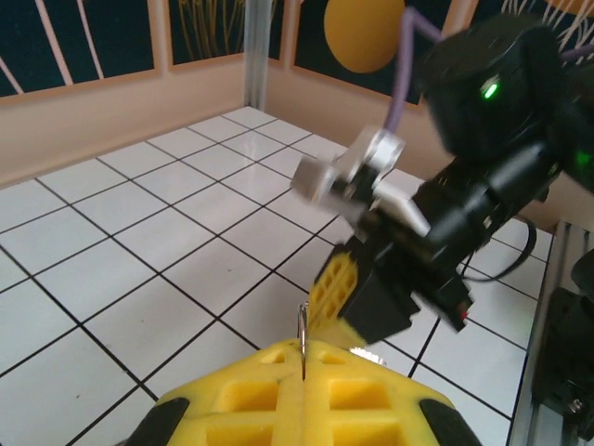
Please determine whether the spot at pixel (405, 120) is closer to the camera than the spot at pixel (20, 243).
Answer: No.
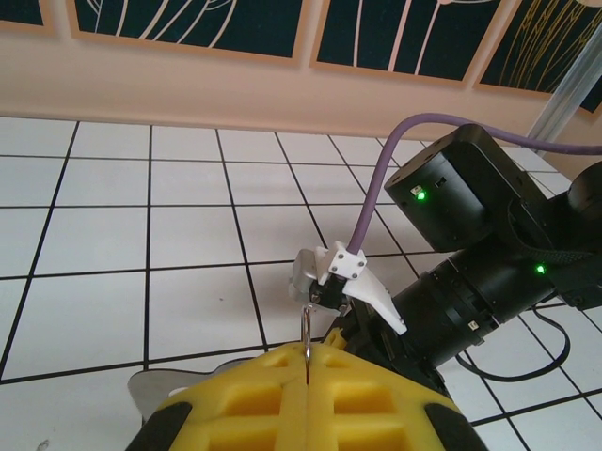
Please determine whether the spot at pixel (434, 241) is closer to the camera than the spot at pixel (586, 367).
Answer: Yes.
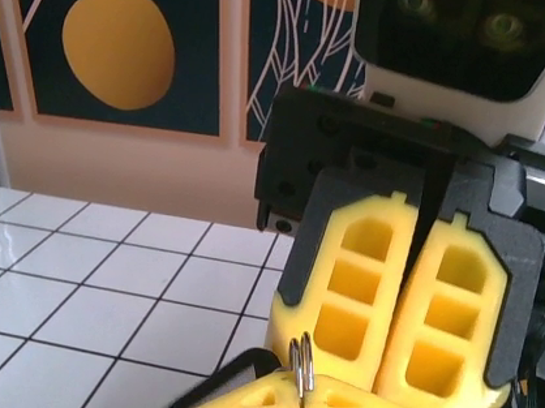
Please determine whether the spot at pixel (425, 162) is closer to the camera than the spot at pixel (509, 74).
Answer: No.
